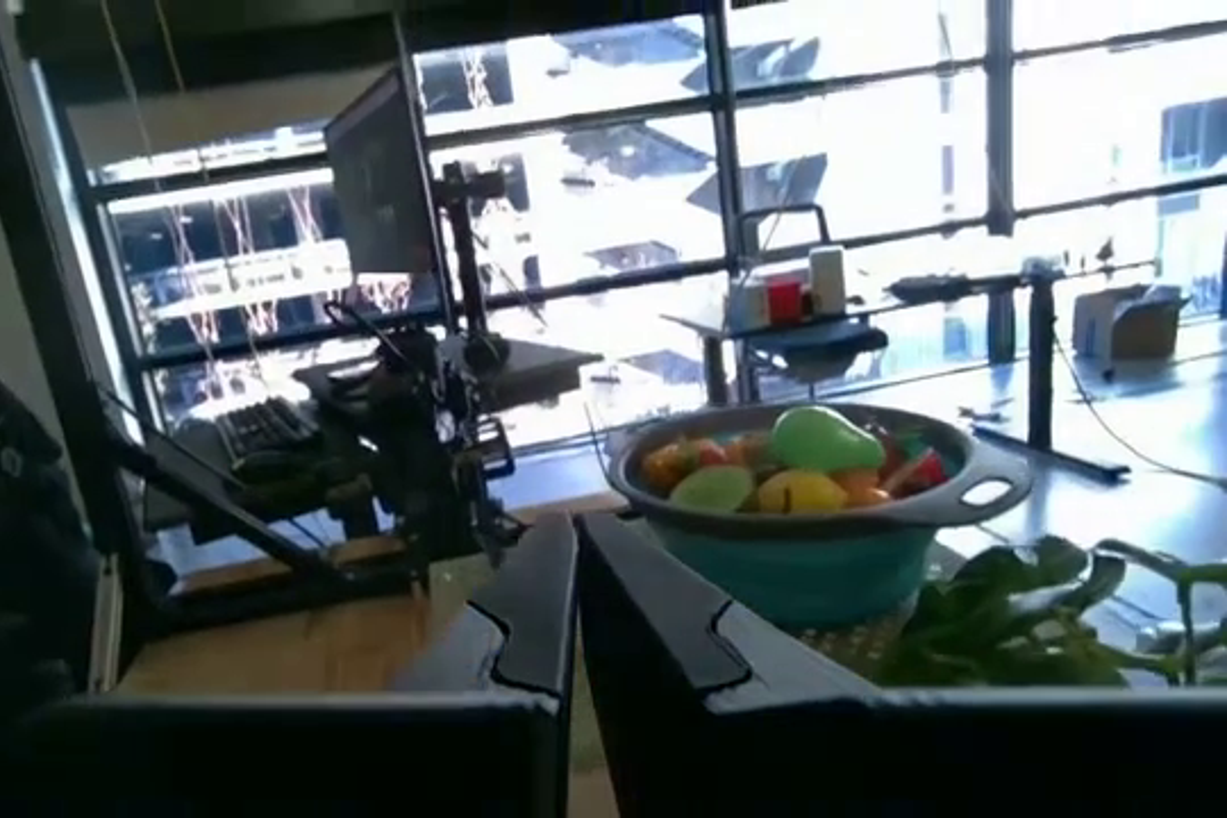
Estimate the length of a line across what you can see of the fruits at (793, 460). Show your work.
Real size: about 16.4 cm
Edge pixels: (641, 460), (941, 460)
Size in pixels = 941 - 641 = 300 px
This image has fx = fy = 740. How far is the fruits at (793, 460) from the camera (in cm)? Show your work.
Distance = focal length * real size / size in pixels = 740 * 16.4 / 300 = 40.5 cm
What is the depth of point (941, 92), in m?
3.921
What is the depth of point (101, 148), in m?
3.324
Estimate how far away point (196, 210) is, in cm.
343.7
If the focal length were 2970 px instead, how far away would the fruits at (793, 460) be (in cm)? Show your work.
Distance = focal length * real size / size in pixels = 2970 * 16.4 / 300 = 162.4 cm
